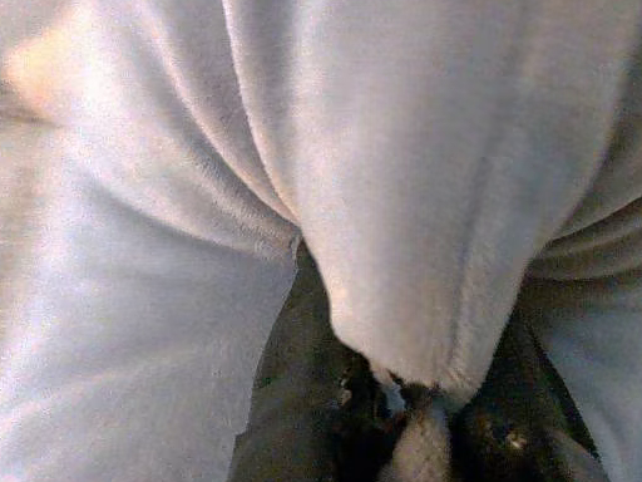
Q: Depth estimate for the spot at [222, 308], please.
A: 4.1 in
Q: Find the distance between the spot at [178, 286] and the camera.
A: 4.2 in
Q: What depth does the camera see the spot at [267, 235] at?
A: 3.9 in
Q: the depth at the spot at [215, 155]?
A: 3.5 in
Q: Which object has the greater depth, the spot at [166, 478] or the spot at [400, 397]?
A: the spot at [166, 478]
Q: How far apart are the spot at [400, 397] and the spot at [202, 217] in real space, point to point?
A: 2.3 in
Q: I need to know if the spot at [202, 217] is closer than 2 in to the camera.
A: no
Q: Give me the direct distance from the spot at [178, 286] to the spot at [215, 155].
A: 1.3 in
